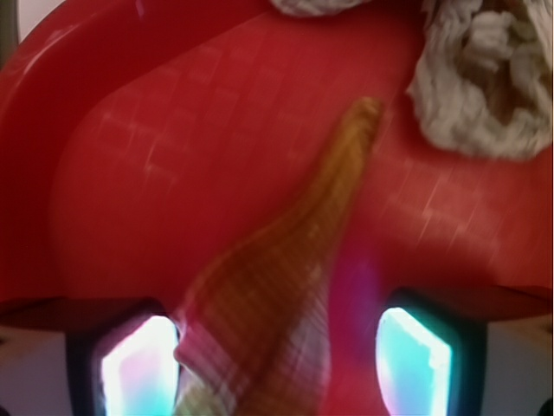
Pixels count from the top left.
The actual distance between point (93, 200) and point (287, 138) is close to 2.3 inches.
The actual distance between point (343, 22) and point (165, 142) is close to 2.2 inches.
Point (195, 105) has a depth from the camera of 3.1 inches.
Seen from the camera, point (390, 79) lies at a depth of 2.8 inches.
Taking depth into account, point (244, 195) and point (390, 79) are 1.9 inches apart.
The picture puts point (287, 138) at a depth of 3.0 inches.
